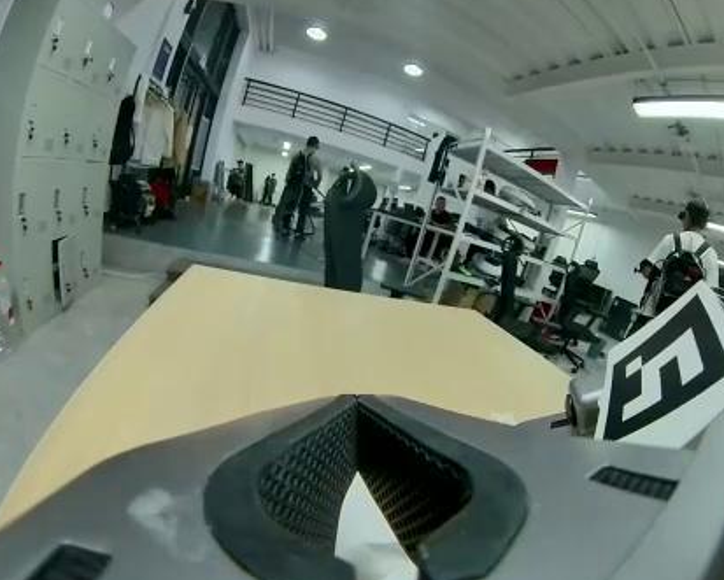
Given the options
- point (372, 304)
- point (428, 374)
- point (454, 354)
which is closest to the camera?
point (428, 374)

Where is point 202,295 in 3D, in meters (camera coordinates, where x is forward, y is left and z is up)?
(0.517, 0.342, -0.016)

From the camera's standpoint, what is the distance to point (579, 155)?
283.3 centimetres

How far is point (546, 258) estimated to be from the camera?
10.432ft

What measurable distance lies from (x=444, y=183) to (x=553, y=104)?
5.511ft

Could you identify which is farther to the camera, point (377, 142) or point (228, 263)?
point (377, 142)

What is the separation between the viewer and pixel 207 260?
217.1 cm

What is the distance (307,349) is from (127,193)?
271.6cm

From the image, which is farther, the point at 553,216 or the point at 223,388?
the point at 553,216

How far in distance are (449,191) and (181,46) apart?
4.165m

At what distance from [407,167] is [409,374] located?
5536 millimetres

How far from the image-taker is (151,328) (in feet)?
1.179

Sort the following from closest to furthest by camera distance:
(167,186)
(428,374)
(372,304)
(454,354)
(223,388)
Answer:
(223,388)
(428,374)
(454,354)
(372,304)
(167,186)

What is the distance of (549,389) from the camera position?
0.546 meters

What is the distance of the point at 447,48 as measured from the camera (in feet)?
6.210

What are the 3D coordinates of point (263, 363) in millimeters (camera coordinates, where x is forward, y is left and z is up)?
(393, 151, -116)

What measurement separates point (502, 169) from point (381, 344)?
8.692 feet

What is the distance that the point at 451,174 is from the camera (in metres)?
2.564

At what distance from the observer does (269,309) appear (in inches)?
22.29

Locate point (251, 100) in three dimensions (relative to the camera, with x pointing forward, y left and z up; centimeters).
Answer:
(429.7, 220.5, 377.8)

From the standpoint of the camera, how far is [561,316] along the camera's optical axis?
2.613 metres

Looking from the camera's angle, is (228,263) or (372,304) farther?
(228,263)

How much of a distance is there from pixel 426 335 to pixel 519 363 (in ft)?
0.874
